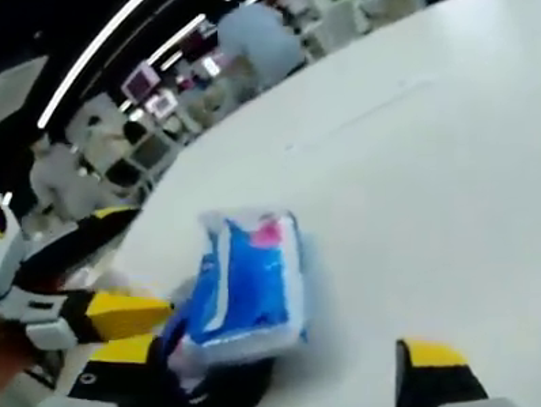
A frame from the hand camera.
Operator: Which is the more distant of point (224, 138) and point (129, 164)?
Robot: Point (129, 164).
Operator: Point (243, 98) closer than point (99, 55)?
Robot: Yes.
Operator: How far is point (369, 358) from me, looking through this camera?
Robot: 0.14 meters.
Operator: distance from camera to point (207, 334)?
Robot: 0.14 meters.
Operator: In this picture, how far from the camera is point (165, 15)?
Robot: 4.62 meters.
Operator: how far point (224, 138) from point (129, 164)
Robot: 2.35 meters.
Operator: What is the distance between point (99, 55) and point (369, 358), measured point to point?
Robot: 5.96 meters.
